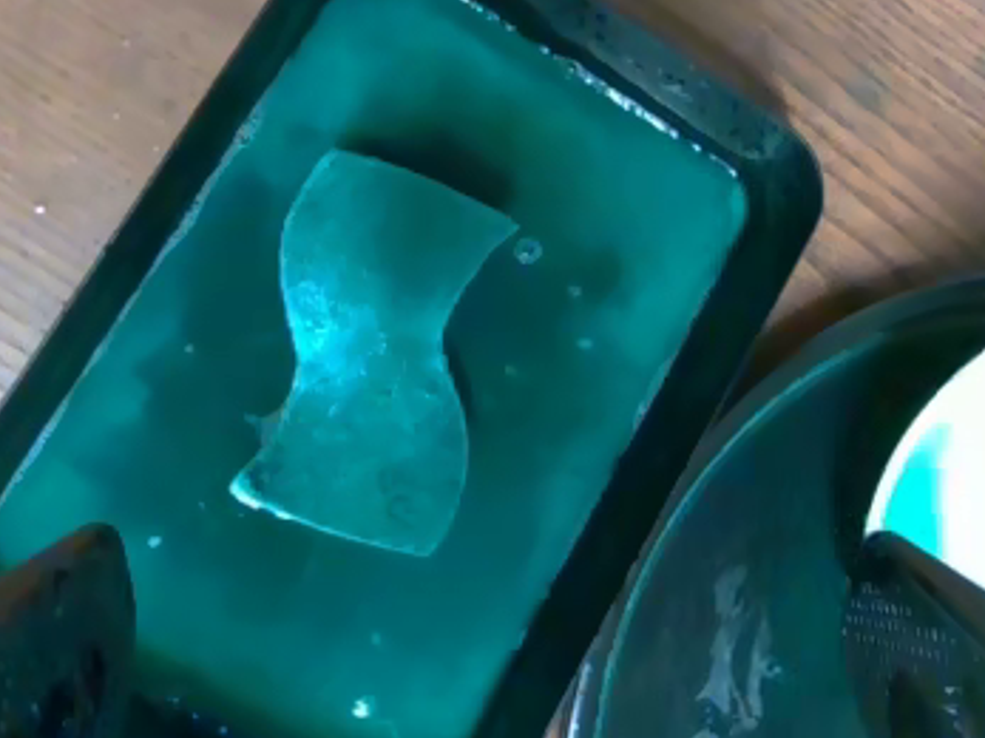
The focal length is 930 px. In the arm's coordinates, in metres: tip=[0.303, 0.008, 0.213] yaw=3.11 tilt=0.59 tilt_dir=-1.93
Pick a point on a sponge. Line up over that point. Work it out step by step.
Sponge: at (378, 356)
Where the gripper would land: (352, 425)
Error right in the picture ≈ 0.008 m
Error up in the picture ≈ 0.022 m
Picture right, in the arm's axes = (cos(yaw), sin(yaw)) = (cos(3.11), sin(3.11)) = (-1.000, 0.032)
Picture up, in the arm's axes = (-sin(yaw), cos(yaw)) = (-0.032, -1.000)
Move = error right * picture right + error up * picture up = 0.008 * (-1.000, 0.032) + 0.022 * (-0.032, -1.000) = (-0.009, -0.022) m
Goal = tip + move = (0.303, 0.008) + (-0.009, -0.022) = (0.294, -0.014) m
Distance to move = sqrt((-0.009)^2 + (-0.022)^2) = 0.024 m
Lined up before the move (within 0.02 m)? 0.024 >= 0.02, so no
